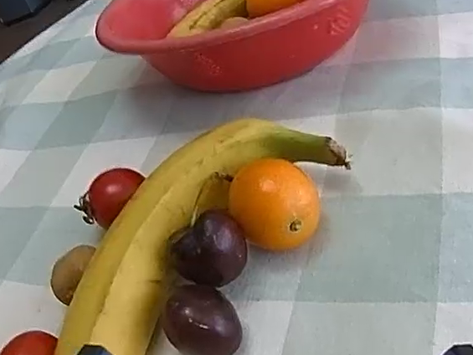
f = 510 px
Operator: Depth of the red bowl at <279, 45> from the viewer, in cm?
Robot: 25.7 cm
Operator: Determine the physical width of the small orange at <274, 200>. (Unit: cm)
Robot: 3.5 cm
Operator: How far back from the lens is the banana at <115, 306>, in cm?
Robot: 17.6 cm
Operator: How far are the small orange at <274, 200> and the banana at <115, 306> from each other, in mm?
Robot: 70 mm
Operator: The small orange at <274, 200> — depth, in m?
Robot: 0.192 m
